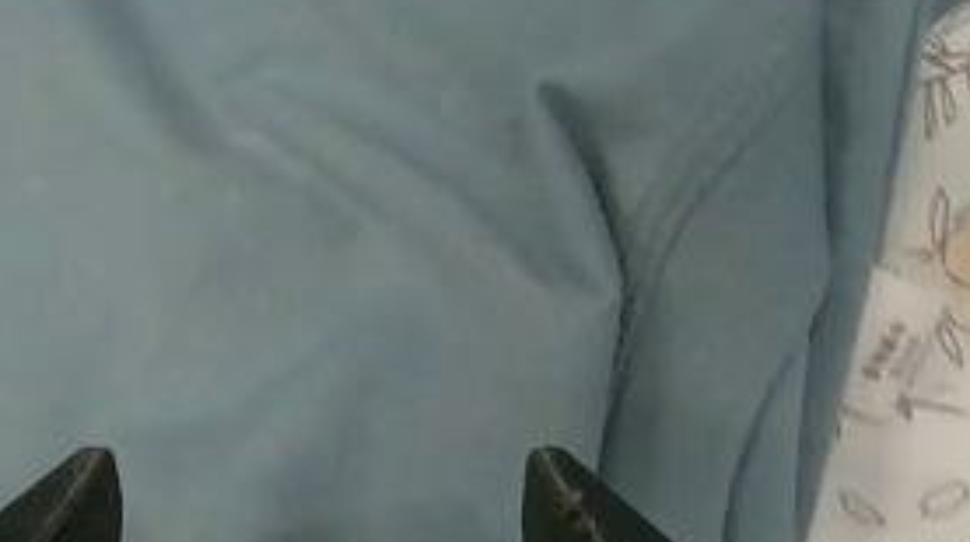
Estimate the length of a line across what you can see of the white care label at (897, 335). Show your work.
Physical size ≈ 2.2 cm
Endpoints: (876, 421), (910, 285)
Apparent size = √((910 − 876)² + (421 − 285)²) = 140 px
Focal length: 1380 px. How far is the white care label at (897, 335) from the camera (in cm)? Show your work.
Depth = focal length × physical size ÷ apparent size = 1380 × 2.2 ÷ 140 = 21.7 cm
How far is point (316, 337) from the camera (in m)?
0.250
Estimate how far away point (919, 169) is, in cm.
20.6
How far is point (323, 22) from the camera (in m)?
0.242
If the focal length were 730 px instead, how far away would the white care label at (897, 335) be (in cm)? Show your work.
Depth = focal length × physical size ÷ apparent size = 730 × 2.2 ÷ 140 = 11.5 cm
